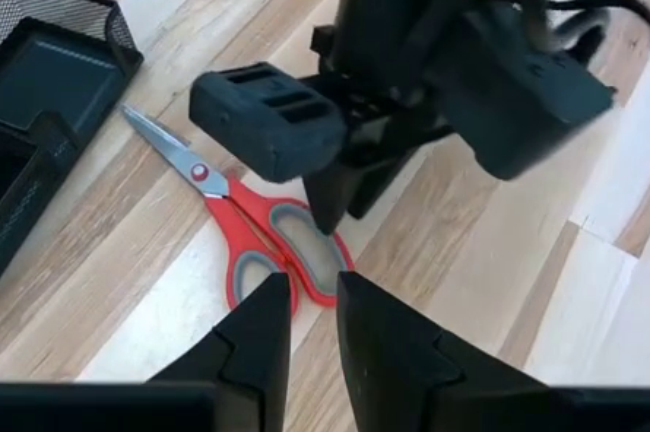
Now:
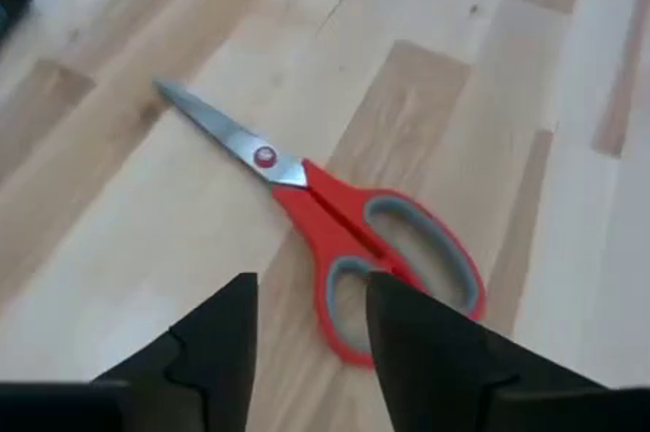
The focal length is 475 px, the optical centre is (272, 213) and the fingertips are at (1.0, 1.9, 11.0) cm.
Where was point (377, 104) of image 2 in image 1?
[423, 186]
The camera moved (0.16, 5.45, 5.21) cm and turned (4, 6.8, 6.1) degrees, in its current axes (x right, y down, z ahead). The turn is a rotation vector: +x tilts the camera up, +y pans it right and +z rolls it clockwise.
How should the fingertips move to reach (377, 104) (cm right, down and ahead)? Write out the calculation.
In image 1: (423, 186)
Lens distortion: small
Corrected for the turn = (423, 186) rotated by (-4, -6.8, -6.1) degrees = (361, 207)
Shift in y = 207 - 104 = 103 px
Pixels from centre = 207 - 213 = -6 px
Depth = (focal length * move down - pixels from centre * move ahead) / shift = (475 * 5.45 - (-6) * 5.21) / 103 = (2588.75 - (-31.26)) / 103 = 2620.01 / 103 = 25.4 cm
Right of the camera = (x - centre x) * depth / focal length = (377 - 272) * 25.4 / 475 = 5.6 cm
Down from the camera = (y - centre y) * depth / focal length = (104 - 213) * 25.4 / 475 = -5.8 cm
Offset = (right, down, depth) - fingertips = (5.6, -5.8, 25.4) - (1.0, 1.9, 11.0) = (4.6, -7.7, 14.4) cm
If I closed now, would that point be between the fingertips? no
